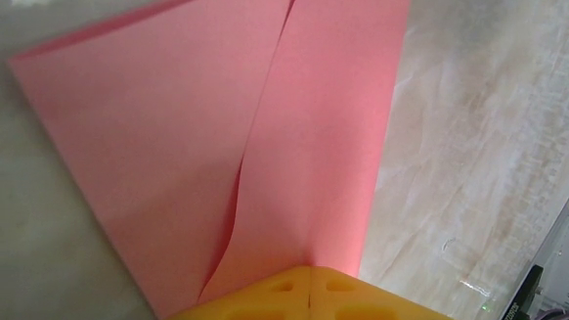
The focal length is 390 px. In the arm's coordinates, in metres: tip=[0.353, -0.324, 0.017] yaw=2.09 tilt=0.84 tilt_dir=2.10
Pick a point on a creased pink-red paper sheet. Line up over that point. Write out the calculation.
Creased pink-red paper sheet: pixel (213, 116)
Spot straight below the gripper: (305, 281)
Offset right in the image ≈ -0.021 m
Offset up in the image ≈ 0.049 m
Image right, in the arm's axes = (cos(yaw), sin(yaw)) = (cos(2.09), sin(2.09)) = (-0.496, 0.868)
Image up, in the arm's axes = (-sin(yaw), cos(yaw)) = (-0.868, -0.496)
Move = offset right × image right + offset up × image up = -0.021 × (-0.496, 0.868) + 0.049 × (-0.868, -0.496) = (-0.032, -0.043) m
Target = tip + move = (0.353, -0.324) + (-0.032, -0.043) = (0.321, -0.367) m
Length of the move = √((-0.032)² + (-0.043)²) = 0.054 m
Lined up before moving (within 0.02 m)? 0.054 ≥ 0.02, so no
